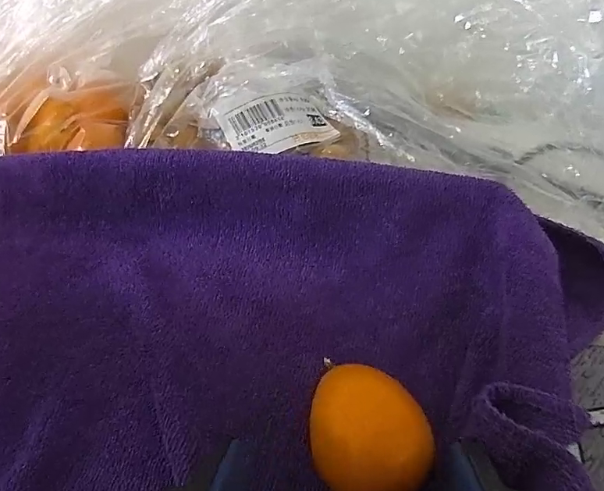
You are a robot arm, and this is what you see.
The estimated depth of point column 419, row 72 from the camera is 9.4 in.
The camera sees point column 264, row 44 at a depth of 9.0 in.
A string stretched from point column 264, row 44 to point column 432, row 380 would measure 7.1 in.
